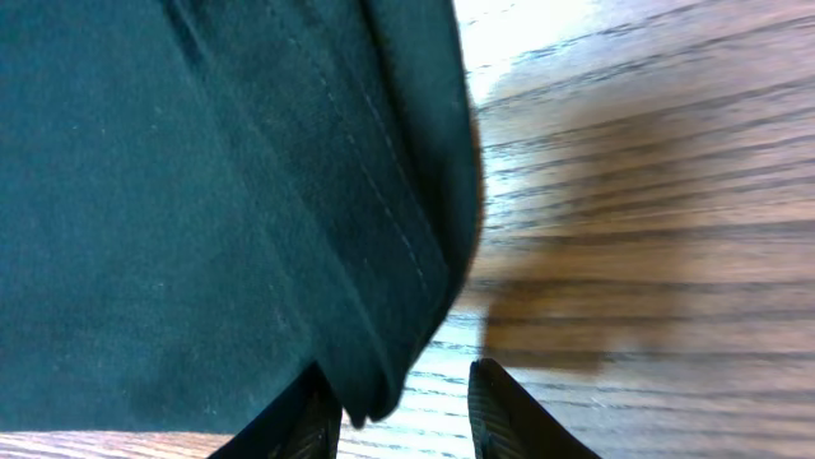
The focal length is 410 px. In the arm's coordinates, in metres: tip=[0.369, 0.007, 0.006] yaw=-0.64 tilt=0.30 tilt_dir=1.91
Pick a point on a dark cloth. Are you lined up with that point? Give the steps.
Dark cloth: at (238, 204)
Where the gripper would land: (412, 357)
Error right in the picture ≈ -0.048 m
Error up in the picture ≈ 0.036 m
Picture right, in the arm's axes = (cos(yaw), sin(yaw)) = (cos(-0.64), sin(-0.64)) = (0.802, -0.597)
Picture up, in the arm's axes = (-sin(yaw), cos(yaw)) = (0.597, 0.802)
Move = error right × picture right + error up × picture up = -0.048 × (0.802, -0.597) + 0.036 × (0.597, 0.802) = (-0.017, 0.058) m
Target = tip + move = (0.369, 0.007) + (-0.017, 0.058) = (0.352, 0.065) m
Length of the move = √((-0.017)² + 0.058²) = 0.060 m
Lined up (within 0.02 m)? 0.060 ≥ 0.02, so no
